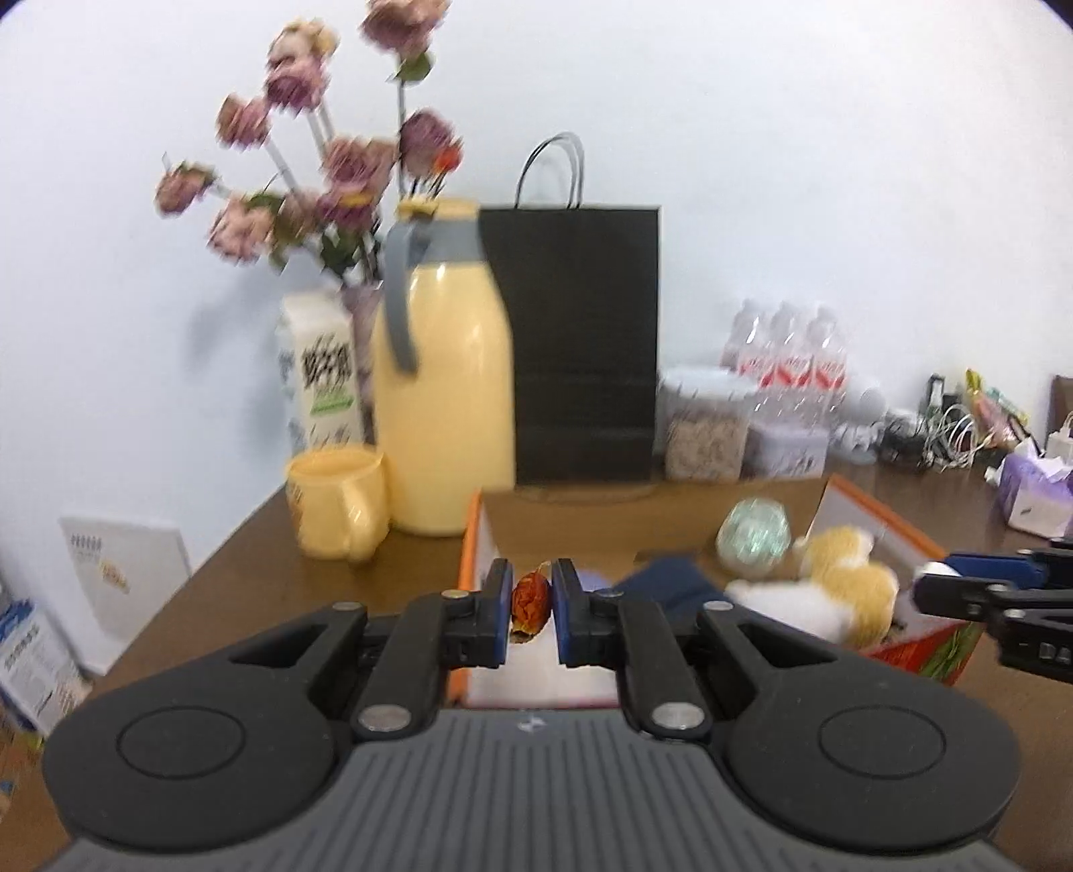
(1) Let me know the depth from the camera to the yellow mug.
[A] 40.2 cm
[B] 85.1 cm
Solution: A
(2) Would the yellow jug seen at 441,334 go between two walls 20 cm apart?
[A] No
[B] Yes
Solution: B
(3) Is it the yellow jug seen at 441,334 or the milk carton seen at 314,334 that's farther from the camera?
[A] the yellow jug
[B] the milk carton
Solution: B
